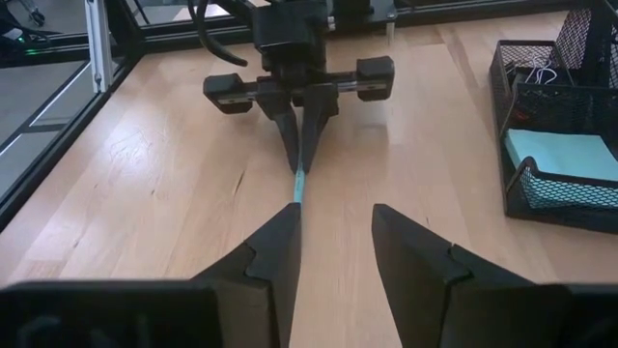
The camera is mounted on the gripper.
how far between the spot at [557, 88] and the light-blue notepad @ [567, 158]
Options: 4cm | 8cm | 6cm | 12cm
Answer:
6cm
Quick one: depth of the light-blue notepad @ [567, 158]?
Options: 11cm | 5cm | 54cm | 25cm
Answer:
25cm
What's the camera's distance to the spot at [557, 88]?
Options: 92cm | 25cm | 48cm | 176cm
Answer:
25cm
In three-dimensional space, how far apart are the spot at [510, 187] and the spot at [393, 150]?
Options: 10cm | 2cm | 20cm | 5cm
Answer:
10cm
